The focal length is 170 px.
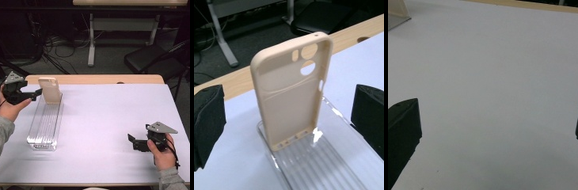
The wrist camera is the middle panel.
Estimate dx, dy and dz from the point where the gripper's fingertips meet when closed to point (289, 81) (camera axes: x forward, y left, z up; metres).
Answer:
(0.070, 0.002, 0.017)

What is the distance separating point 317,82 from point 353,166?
0.134m

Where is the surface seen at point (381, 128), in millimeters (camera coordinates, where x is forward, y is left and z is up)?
(85, -44, -16)

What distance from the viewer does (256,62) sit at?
0.137 m

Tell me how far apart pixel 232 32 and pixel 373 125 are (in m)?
1.818

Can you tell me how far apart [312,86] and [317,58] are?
39 millimetres

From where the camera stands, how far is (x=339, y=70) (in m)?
0.379

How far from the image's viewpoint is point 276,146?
259mm

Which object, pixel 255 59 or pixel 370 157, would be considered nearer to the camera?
pixel 255 59

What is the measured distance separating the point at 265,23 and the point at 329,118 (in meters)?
1.710

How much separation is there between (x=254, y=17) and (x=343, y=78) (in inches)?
69.84

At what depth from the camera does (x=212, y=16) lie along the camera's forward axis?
133.5 cm

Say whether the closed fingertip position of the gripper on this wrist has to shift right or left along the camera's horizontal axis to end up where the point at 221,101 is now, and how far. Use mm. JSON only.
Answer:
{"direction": "left", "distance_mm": 41}

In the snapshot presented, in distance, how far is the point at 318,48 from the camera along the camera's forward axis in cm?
17.1

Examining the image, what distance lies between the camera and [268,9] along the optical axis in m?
1.998

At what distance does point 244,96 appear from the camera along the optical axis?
0.332 m

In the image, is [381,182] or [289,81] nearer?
[289,81]

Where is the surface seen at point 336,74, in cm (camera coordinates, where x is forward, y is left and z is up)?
(37.0, -10.0, 4.3)

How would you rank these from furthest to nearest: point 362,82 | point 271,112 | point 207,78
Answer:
point 207,78 → point 362,82 → point 271,112

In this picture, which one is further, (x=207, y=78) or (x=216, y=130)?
(x=207, y=78)

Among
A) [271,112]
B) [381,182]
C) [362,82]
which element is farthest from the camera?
[362,82]

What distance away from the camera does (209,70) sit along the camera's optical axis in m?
1.318

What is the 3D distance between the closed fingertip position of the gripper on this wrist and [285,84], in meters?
0.071

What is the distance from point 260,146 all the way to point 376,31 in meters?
0.474

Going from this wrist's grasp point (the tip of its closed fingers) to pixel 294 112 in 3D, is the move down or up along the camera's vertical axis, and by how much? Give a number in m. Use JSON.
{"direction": "down", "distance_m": 0.021}

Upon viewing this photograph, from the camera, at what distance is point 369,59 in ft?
1.319

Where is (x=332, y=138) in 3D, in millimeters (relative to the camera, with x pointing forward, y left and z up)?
(274, -67, -69)
